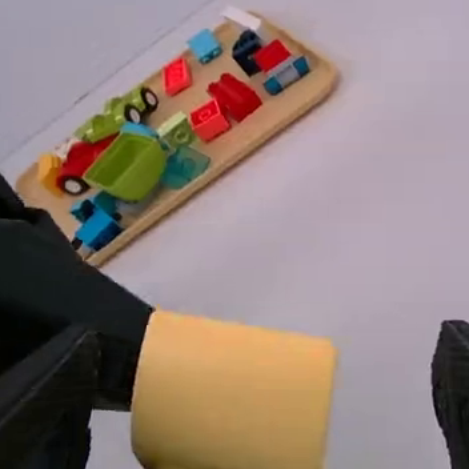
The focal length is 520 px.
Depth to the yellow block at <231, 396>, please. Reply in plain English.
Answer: The depth is 0.079 m.
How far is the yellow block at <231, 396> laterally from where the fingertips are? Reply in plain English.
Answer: 0.006 m to the left to line up with the yellow block at <231, 396>.
